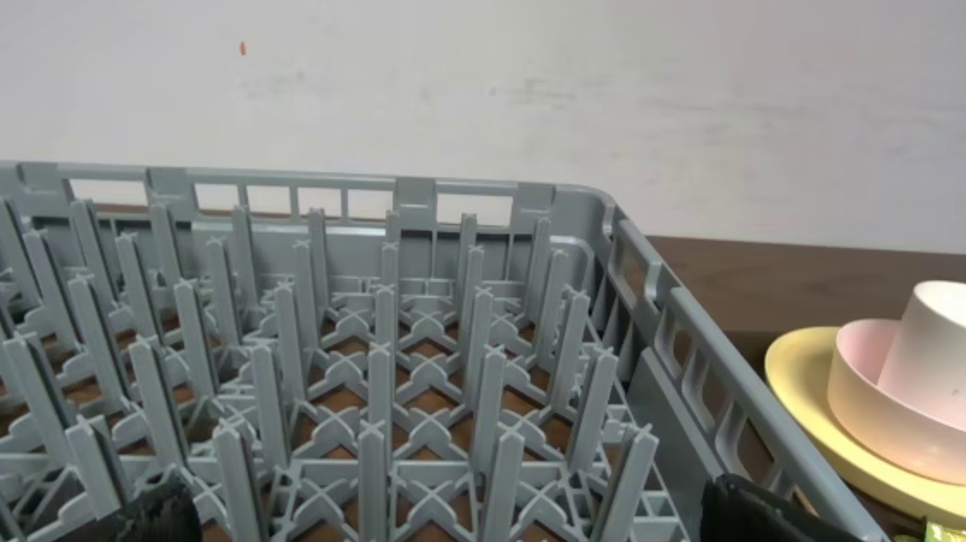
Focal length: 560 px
What's the approach-axis offset to the cup at pixel (935,370) from the fingertips?
Answer: 19.2 centimetres.
Gripper needs to go left or right to reach the cup at pixel (935,370)?
Answer: Right.
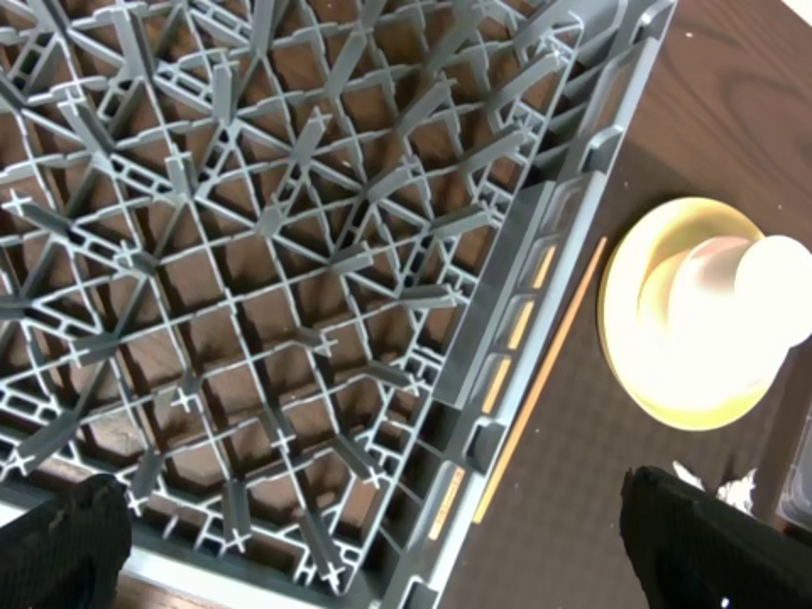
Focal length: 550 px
What's the approach-axis offset to the wooden chopstick at pixel (592,264) from the fingertips?
Answer: 32.9 centimetres.
Gripper needs to go left or right to reach the wooden chopstick at pixel (592,264)?
Answer: Right.
